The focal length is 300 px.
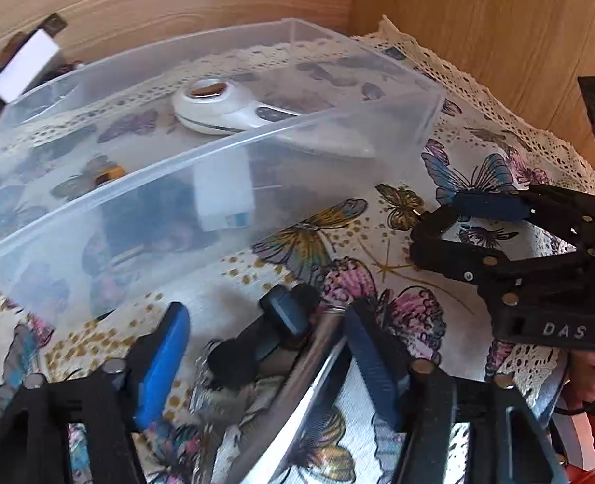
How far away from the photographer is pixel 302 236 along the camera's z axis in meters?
0.163

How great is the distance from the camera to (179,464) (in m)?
0.091

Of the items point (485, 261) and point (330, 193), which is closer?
point (485, 261)

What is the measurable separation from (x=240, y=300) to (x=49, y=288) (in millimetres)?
88

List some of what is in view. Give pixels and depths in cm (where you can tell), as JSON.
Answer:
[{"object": "small black clip microphone", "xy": [262, 340], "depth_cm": 11.2}, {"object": "clear plastic bin", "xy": [132, 190]}]

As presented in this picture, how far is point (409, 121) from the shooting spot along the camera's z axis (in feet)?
0.501

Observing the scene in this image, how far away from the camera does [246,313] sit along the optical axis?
0.136m

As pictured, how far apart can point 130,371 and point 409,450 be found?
0.240 ft

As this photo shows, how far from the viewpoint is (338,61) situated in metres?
0.204

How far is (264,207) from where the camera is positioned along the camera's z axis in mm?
139

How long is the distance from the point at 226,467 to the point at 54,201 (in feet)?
0.653

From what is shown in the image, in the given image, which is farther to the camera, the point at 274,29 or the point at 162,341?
the point at 274,29

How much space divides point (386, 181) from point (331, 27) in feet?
1.159

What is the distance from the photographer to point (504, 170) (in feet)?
0.658

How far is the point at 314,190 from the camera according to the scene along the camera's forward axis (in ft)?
0.502

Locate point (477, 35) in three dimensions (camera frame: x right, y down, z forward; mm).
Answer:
(229, -245, 246)

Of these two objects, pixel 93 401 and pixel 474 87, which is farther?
pixel 474 87

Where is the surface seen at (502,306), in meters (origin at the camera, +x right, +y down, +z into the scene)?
(0.078, 0.025, 0.091)
